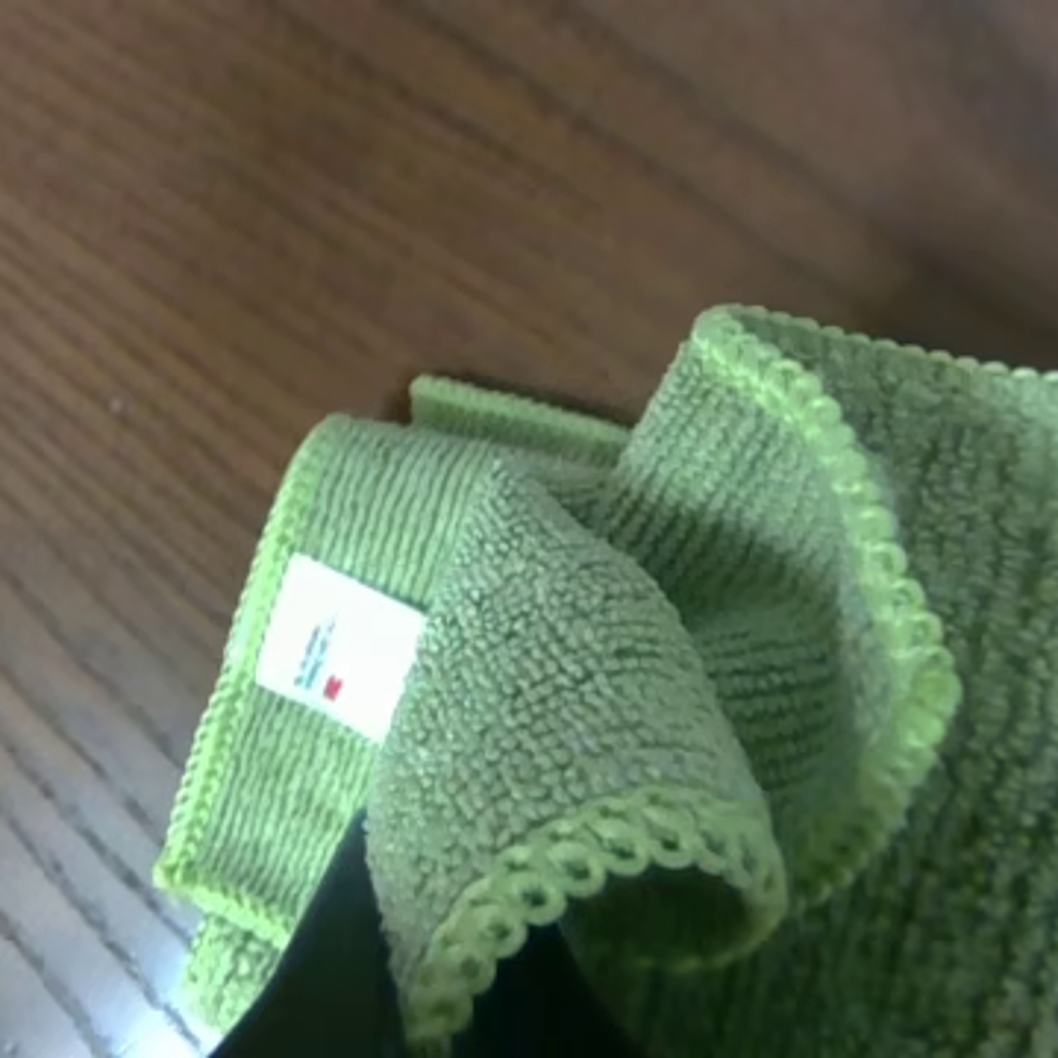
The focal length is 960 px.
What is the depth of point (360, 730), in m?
0.139
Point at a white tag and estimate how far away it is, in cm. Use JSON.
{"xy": [345, 630], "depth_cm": 14.1}
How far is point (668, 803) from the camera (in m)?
0.064
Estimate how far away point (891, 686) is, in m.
0.075
